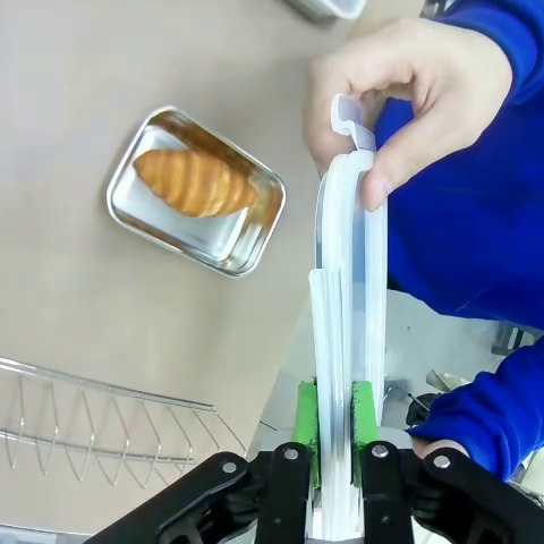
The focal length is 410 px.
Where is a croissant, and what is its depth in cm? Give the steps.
Position in the image: (196, 181)
Edges: (195, 151), (195, 217)
Span in pixels = 217 - 151 = 66 px
True span ≈ 7.1 cm
Distance from the camera = focal length × true span / span in pixels = 410 × 7.1 / 66 = 44.1 cm
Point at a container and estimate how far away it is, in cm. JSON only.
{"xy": [226, 244], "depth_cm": 49.0}
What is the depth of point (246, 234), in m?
0.500
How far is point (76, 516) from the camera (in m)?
0.417
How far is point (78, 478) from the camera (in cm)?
41.6
